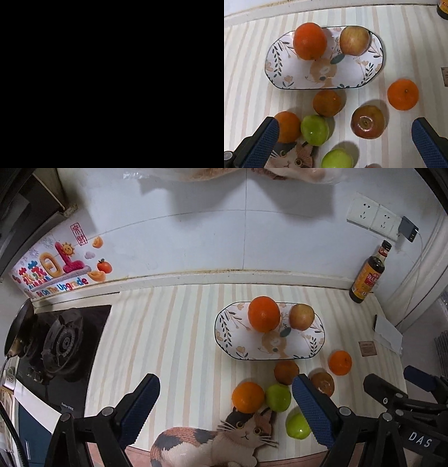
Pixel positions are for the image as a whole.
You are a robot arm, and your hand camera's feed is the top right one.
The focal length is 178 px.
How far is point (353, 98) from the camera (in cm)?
37.0
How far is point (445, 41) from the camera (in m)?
0.402
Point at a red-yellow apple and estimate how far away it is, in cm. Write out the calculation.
Location: (354, 40)
Opposite edges: (339, 38), (369, 43)
Size in pixels = sqrt((369 - 339)^2 + (43 - 38)^2) = 30 px
Actual size ≈ 6.5 cm
Depth = focal length * actual size / size in pixels = 178 * 6.5 / 30 = 38.6 cm
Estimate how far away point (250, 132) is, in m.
0.361
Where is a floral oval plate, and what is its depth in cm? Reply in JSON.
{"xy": [288, 73], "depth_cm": 40.6}
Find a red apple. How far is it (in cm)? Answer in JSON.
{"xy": [368, 122], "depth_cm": 29.5}
